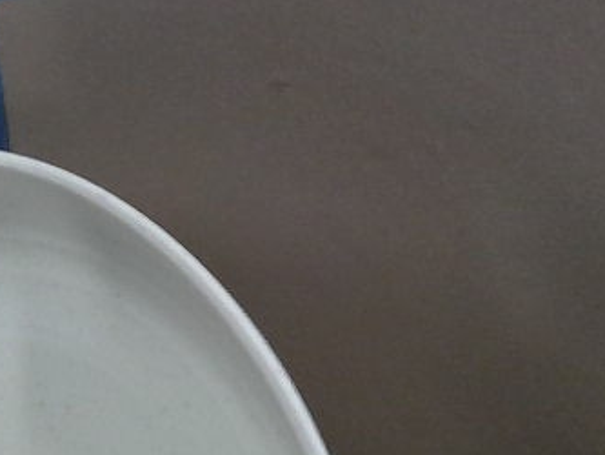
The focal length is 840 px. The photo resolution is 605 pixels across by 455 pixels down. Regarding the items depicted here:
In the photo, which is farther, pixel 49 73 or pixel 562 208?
pixel 49 73

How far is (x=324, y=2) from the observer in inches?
7.42

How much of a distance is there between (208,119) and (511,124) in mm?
70

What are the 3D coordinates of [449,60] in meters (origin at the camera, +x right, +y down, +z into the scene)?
(0.032, -0.036, 0.180)

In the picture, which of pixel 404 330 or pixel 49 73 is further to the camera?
pixel 49 73

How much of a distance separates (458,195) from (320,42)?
4.6 centimetres

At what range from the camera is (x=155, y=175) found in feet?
0.66

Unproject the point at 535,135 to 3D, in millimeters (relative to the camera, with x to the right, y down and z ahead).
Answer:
(48, -19, 175)

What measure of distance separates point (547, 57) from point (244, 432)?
0.336 ft

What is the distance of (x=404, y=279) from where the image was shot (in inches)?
7.26

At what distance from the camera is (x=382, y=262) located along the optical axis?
7.32 inches

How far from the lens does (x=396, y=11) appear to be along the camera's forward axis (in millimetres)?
183

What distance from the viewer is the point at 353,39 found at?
0.612 feet

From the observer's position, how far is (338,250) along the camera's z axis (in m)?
0.19

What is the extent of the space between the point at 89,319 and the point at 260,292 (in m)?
0.04

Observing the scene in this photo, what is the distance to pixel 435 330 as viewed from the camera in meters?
0.18

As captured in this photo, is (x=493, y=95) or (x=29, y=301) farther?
(x=29, y=301)

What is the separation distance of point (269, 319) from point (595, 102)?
0.09 metres

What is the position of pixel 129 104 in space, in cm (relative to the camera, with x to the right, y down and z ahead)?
(-4.2, -3.0, 20.4)

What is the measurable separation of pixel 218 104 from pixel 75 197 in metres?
0.04

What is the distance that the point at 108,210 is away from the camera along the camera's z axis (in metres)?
0.18
